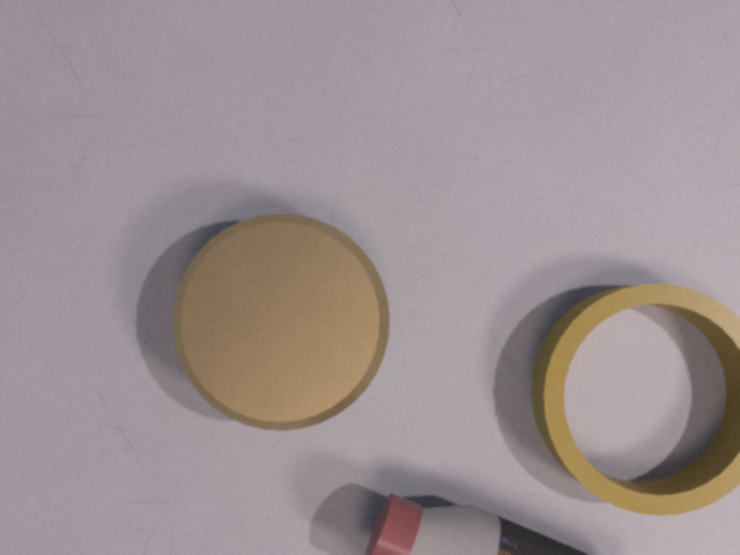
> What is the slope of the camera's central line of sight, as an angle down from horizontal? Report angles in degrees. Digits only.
88
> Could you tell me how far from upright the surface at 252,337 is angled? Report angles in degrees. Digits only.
90
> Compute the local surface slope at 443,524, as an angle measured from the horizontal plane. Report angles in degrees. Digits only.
58
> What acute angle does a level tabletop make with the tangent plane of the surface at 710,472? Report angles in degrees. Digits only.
90
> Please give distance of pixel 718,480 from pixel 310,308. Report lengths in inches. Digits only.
6.9
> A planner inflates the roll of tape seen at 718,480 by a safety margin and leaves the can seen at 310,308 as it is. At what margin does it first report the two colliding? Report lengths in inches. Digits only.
2.5
